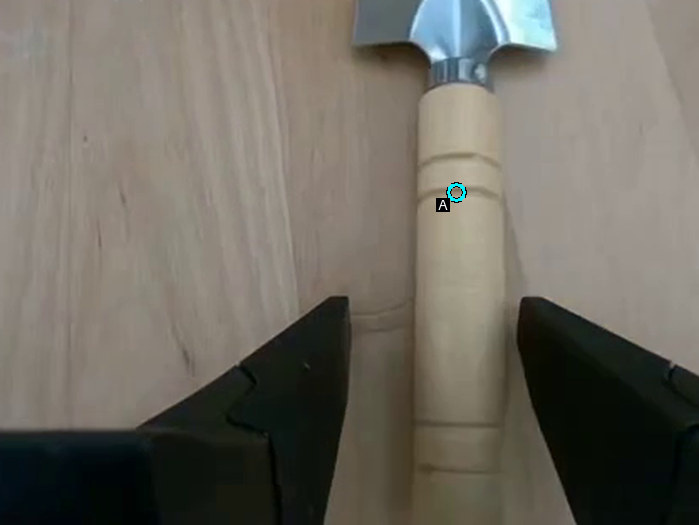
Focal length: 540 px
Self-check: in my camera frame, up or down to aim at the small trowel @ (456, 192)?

Up

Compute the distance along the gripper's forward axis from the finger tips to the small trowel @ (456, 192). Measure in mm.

9 mm

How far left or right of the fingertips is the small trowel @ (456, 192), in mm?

5 mm right

